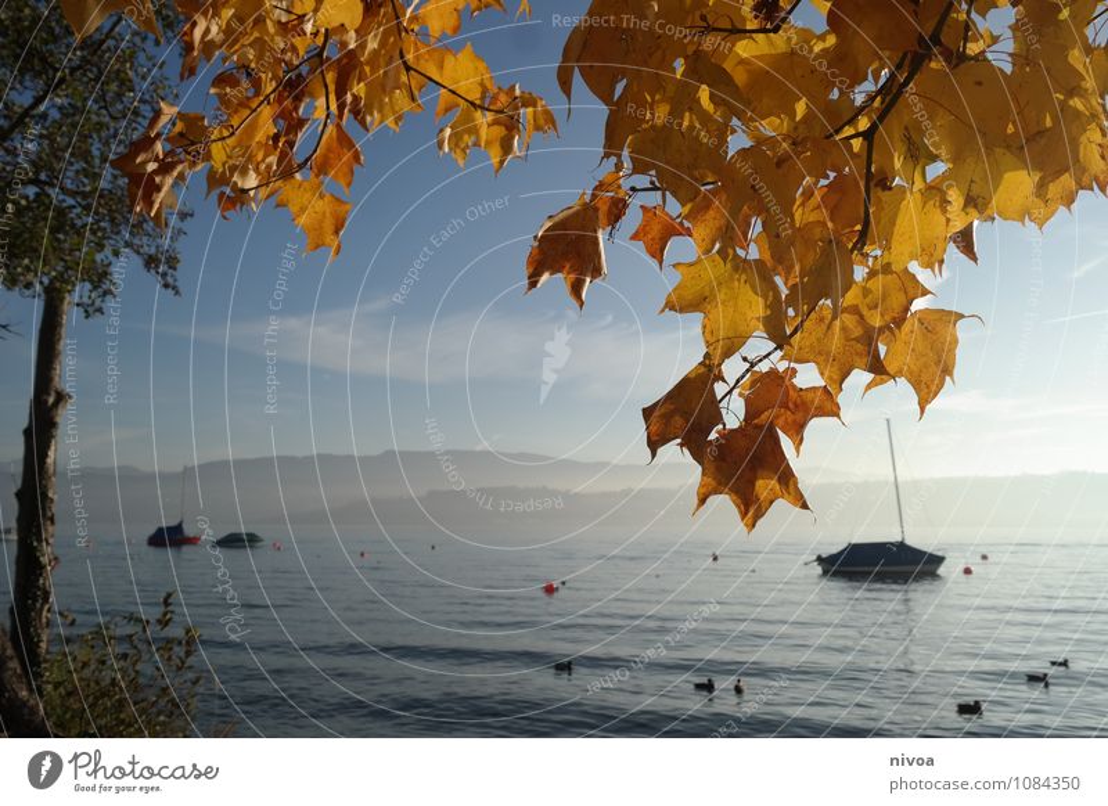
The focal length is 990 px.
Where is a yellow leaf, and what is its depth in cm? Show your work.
Location: (729, 302)
Edge pixels: (673, 266), (784, 330)
Apparent size = √((784 − 673)² + (330 − 266)²) = 128 px
Actual size ≈ 12.1 cm
Distance from the camera = focal length × actual size / apparent size = 990 × 12.1 / 128 = 93.6 cm
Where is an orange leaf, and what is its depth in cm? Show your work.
Location: (748, 472)
Edge pixels: (708, 449), (808, 507)
Apparent size = √((808 − 708)² + (507 − 449)²) = 116 px
Actual size ≈ 10.9 cm
Distance from the camera = focal length × actual size / apparent size = 990 × 10.9 / 116 = 93.0 cm
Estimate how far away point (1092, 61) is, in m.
0.922
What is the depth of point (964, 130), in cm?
90.2
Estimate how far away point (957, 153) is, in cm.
90.5
